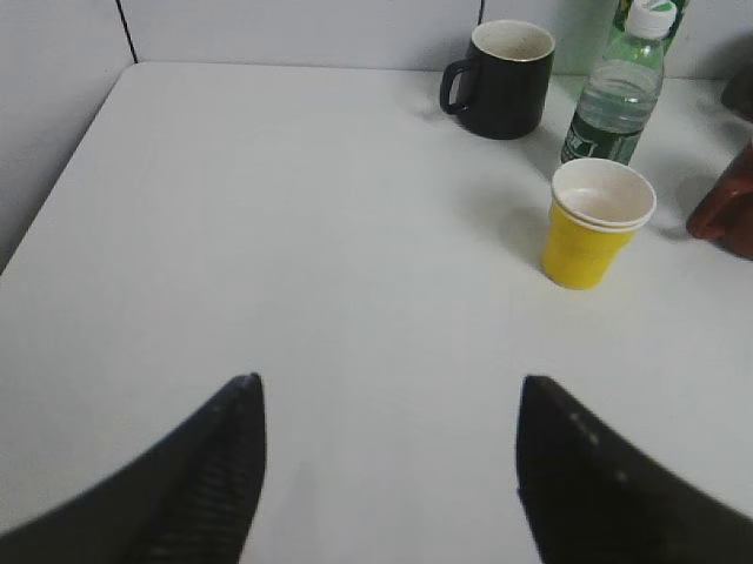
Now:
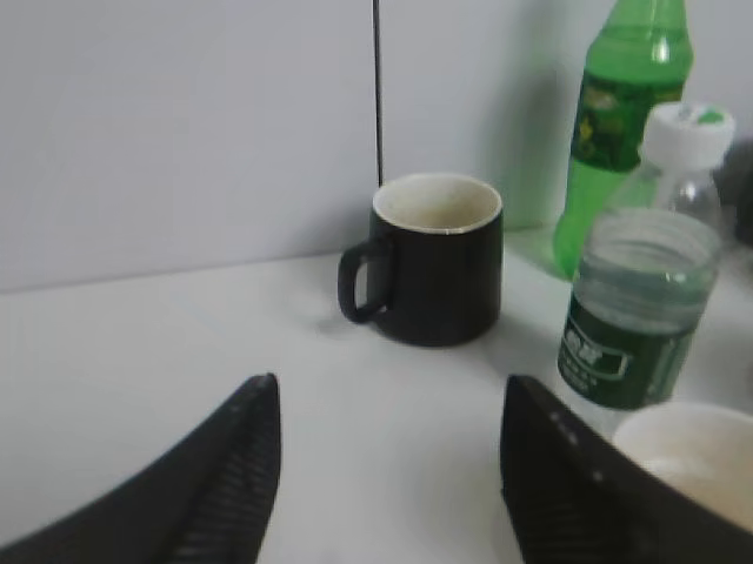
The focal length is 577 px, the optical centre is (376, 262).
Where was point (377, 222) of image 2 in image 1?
[472, 48]
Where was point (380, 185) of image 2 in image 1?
[479, 23]
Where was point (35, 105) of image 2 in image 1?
out of view
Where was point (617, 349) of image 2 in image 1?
[590, 140]
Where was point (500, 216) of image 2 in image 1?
[551, 55]
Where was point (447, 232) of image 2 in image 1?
[515, 60]
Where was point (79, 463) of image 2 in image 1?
[288, 159]
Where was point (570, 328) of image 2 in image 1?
[570, 129]
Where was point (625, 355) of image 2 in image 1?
[593, 144]
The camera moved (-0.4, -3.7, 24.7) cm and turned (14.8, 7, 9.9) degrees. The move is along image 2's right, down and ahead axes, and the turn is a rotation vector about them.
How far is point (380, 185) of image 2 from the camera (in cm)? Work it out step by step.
Same point in image 1: (479, 23)
Lens distortion: small
With the camera's turn undone = (479, 23) rotated by (-14.8, -7, -9.9) degrees = (376, 178)
Disparity in y = 178 - 185 = -7 px, too small to triangulate
Depth ≈ 46.1 cm
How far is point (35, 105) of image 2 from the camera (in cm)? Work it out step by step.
Same point in image 1: out of view, so can't triangulate
Depth ≈ 37.4 cm
